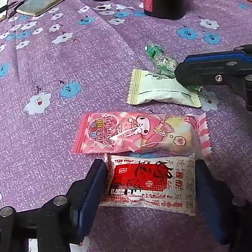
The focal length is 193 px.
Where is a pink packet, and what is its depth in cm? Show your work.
Pixel: (142, 132)
Edges: (77, 131), (207, 136)
Span in the image = √((207 - 77)² + (136 - 131)²) = 130 px
Actual span ≈ 9.3 cm
Depth = focal length × actual span / span in the image = 193 × 9.3 / 130 = 13.8 cm
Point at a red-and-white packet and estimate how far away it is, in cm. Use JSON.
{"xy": [148, 183], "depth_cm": 10.8}
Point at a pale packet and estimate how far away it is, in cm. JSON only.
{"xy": [161, 91], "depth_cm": 15.0}
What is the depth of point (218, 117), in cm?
15.6
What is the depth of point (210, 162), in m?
0.13
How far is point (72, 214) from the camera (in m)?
0.07
